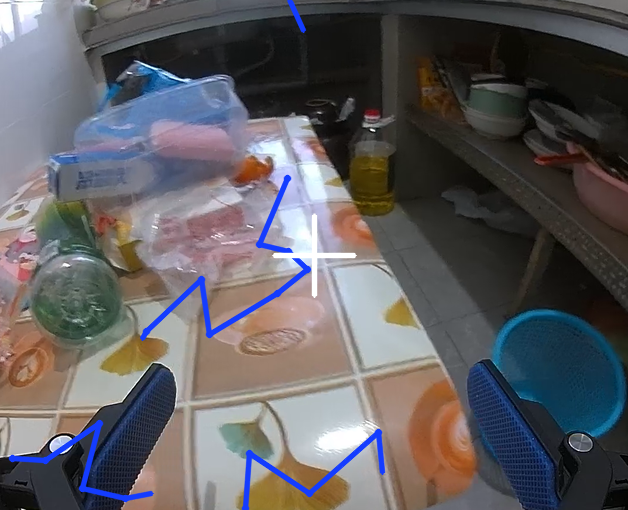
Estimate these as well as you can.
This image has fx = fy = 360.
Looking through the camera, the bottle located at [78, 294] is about 7.8 inches away.
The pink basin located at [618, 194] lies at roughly 16.4 inches from the camera.
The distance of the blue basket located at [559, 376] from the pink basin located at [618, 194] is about 14.2 inches.
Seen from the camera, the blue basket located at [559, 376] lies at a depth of 21.6 inches.
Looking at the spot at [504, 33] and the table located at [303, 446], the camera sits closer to the table located at [303, 446].
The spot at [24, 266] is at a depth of 11.4 inches.
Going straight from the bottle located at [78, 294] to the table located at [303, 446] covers 6.6 inches.
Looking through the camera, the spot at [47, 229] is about 9.4 inches away.
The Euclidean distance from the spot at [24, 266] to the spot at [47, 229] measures 4.2 inches.
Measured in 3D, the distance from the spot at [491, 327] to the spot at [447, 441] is 29.3 inches.
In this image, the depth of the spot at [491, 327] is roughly 31.3 inches.
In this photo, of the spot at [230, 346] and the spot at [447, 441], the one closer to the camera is the spot at [447, 441].
